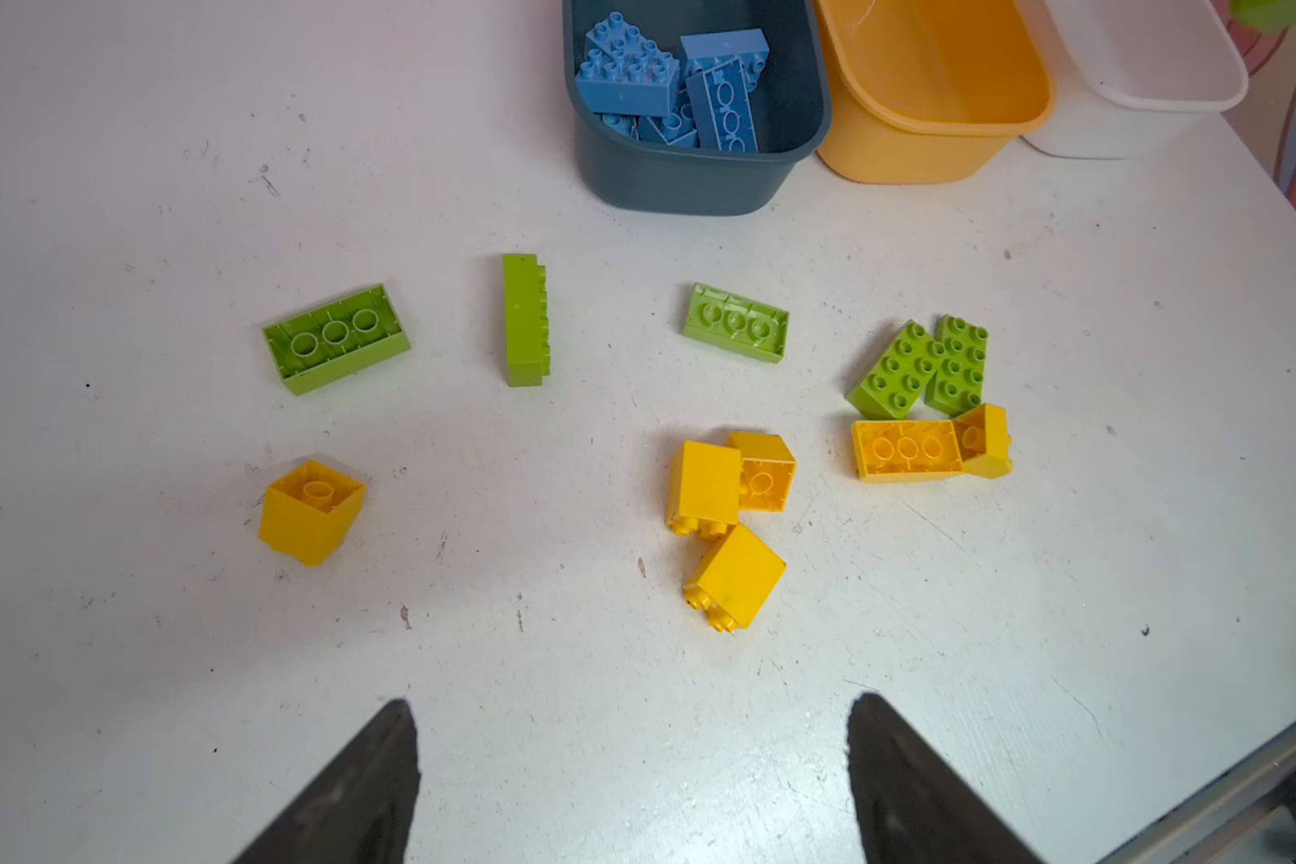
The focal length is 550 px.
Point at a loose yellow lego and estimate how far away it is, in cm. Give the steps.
Position in the image: (727, 573)
Opposite edges: (708, 617), (761, 540)
Span in pixels = sqrt((761 - 708)^2 + (617 - 540)^2) = 93 px
Actual span: about 4.5 cm
Depth = focal length * actual span / span in pixels = 550 * 4.5 / 93 = 26.6 cm
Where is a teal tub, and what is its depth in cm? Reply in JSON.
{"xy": [676, 182], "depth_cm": 33.9}
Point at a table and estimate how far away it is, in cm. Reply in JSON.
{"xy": [90, 152], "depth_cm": 32.5}
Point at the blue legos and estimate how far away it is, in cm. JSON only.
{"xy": [630, 83], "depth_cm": 35.2}
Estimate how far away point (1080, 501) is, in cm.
35.7
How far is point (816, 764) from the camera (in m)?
0.284
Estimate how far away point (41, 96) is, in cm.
33.2
